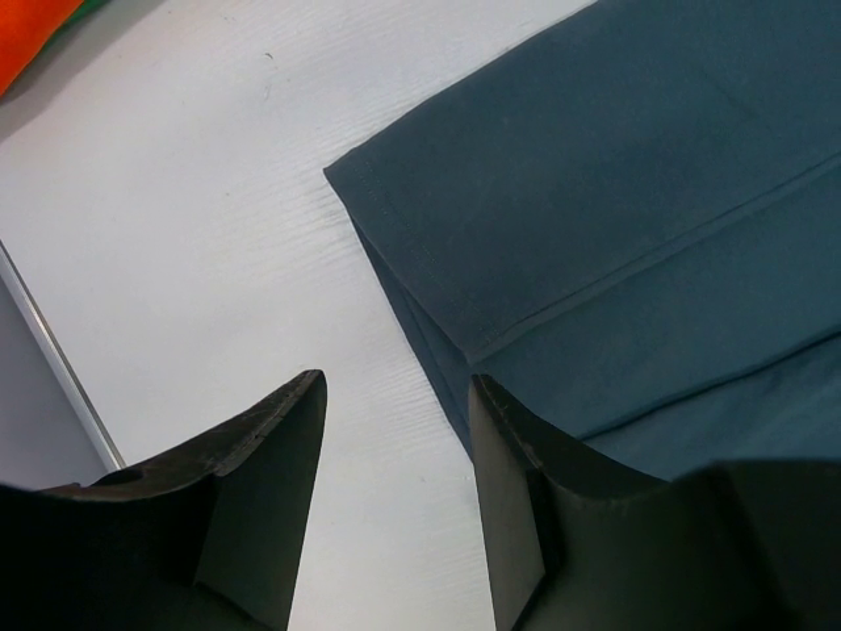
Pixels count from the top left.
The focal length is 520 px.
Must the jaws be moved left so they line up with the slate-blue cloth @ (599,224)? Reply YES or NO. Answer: NO
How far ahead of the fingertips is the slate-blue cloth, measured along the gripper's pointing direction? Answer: 11.6 centimeters
